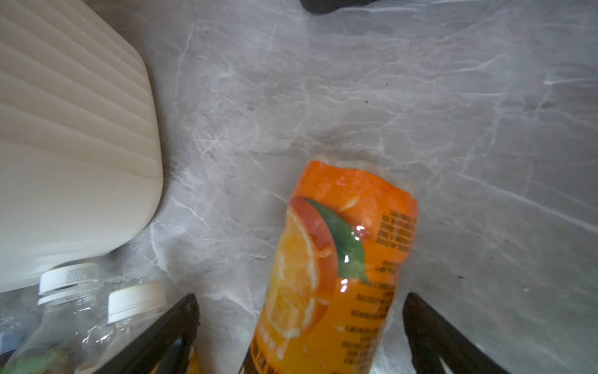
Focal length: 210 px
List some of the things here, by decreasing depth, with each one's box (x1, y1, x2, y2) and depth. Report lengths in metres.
- clear plastic bottle: [75, 281, 166, 374], 0.130 m
- orange juice bottle: [239, 156, 417, 374], 0.081 m

